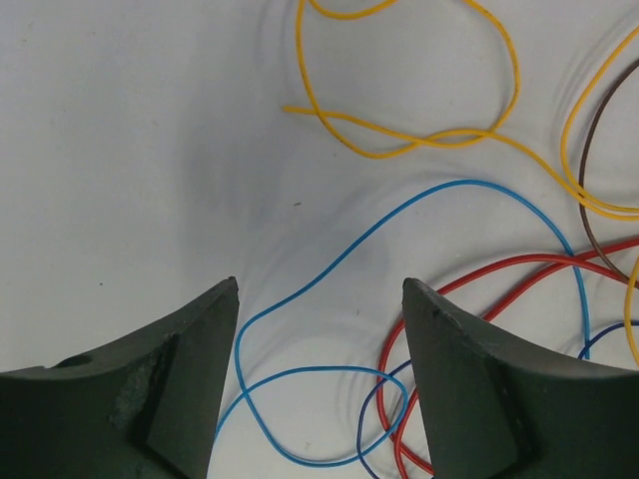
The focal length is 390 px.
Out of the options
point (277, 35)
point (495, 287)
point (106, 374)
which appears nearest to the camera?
point (106, 374)

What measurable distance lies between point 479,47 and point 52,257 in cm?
20.0

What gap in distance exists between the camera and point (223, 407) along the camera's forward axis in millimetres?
191

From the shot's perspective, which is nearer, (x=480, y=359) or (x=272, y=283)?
(x=480, y=359)

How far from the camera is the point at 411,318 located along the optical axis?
13.7 cm

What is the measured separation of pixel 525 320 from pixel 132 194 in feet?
0.595

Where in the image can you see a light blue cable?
[329, 368]

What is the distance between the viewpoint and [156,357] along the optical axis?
79 mm

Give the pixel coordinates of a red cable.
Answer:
[497,264]

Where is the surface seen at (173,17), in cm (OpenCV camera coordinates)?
(-5.7, -8.6, 14.7)

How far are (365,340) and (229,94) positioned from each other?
0.121m

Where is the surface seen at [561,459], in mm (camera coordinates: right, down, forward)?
(35, 32, 57)

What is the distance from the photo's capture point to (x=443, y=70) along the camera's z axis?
149 mm

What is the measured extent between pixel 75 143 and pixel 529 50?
0.604 feet

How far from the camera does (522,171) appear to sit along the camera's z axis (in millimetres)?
158

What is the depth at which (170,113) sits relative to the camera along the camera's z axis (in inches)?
6.14

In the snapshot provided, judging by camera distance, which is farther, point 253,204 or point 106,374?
point 253,204

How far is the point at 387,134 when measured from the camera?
0.155 meters

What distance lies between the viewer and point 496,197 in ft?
0.528
